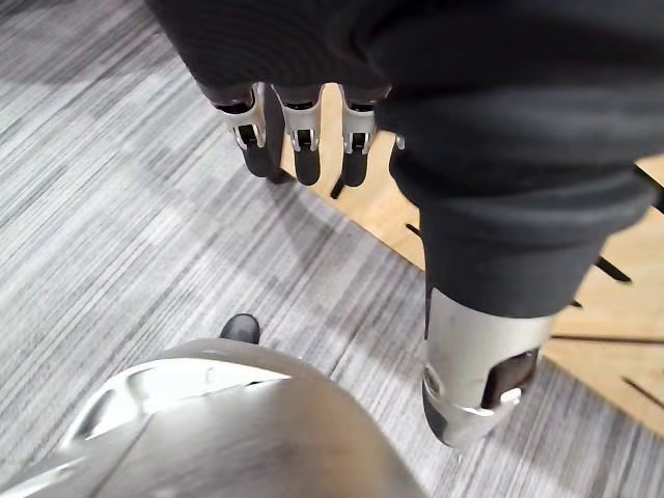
Question: Guess how far the point at (101, 281) is from the lens. (Unit: mm) Number only.
Answer: 523

Question: Estimate how far from the lens the point at (379, 178) is. (Unit: mm) Number only.
Answer: 506

Question: Do you think the point at (477, 336) or the point at (306, 246) is closer to the camera?
Answer: point at (477, 336)

Question: Can you tell how far the point at (32, 64) is from the camera (mm)? Number only.
Answer: 575

Question: What depth does the camera see the point at (400, 362) at (mm)? Number only.
Answer: 609

